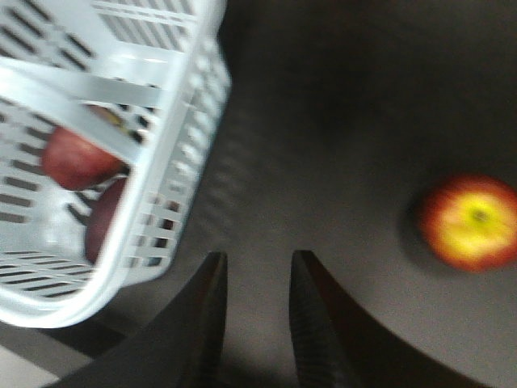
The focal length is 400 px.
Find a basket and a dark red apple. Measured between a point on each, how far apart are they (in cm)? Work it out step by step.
Basket: pixel (142, 60), depth ~ 43.5 cm
Dark red apple: pixel (102, 210), depth ~ 33.8 cm
Difference across the image ~ 15.6 cm
Depth difference = 43.5 - 33.8 = 9.7 cm
Straight-line distance = sqrt(difference across the image**2 + depth difference**2) = sqrt(15.6**2 + 9.7**2) = 18.4 cm
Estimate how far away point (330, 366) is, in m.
0.07
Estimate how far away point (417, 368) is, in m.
0.06
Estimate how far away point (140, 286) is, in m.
0.39
